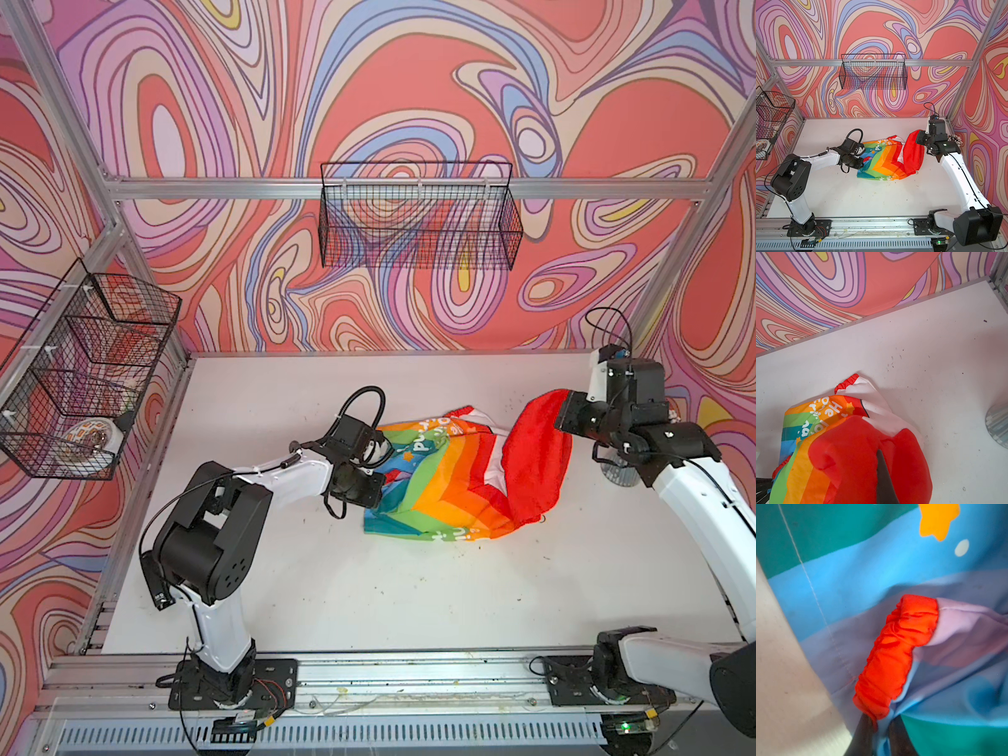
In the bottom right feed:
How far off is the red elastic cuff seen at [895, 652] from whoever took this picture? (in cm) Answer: In camera coordinates, the red elastic cuff seen at [895, 652] has a depth of 8 cm.
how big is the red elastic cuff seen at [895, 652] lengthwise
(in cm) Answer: Measured end to end, the red elastic cuff seen at [895, 652] is approximately 7 cm.
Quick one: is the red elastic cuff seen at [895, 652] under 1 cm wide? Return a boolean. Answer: False
